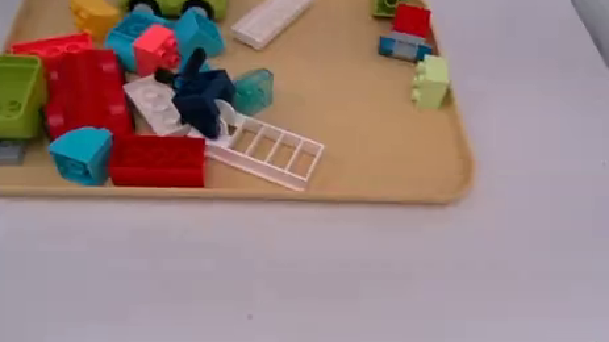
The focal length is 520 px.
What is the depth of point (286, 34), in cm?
48.1
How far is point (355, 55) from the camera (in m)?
0.473
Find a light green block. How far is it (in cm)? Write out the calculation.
Position in the image: (430, 84)
Endpoints: (430, 55), (430, 107)
Size in pixels = 107 - 55 = 52 px
True size ≈ 4.2 cm
Depth = focal length * true size / size in pixels = 520 * 4.2 / 52 = 42.0 cm
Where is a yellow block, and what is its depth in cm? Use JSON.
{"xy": [96, 16], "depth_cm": 42.7}
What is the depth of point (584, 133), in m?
0.450
